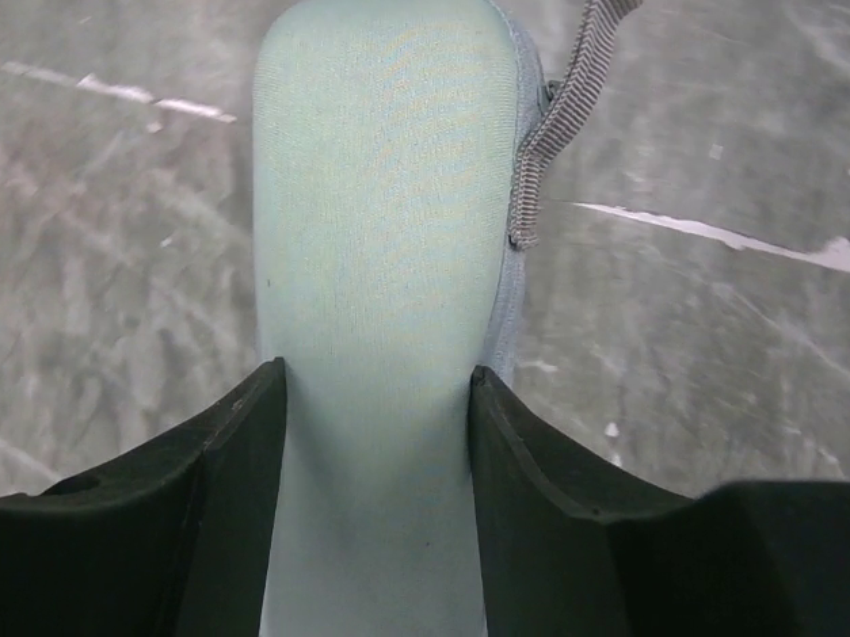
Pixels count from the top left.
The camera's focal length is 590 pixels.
The grey webbing strap has a depth from the camera of five inches.
